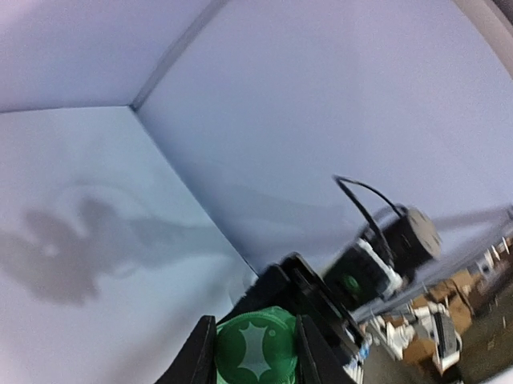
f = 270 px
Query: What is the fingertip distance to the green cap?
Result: 0.5 inches.
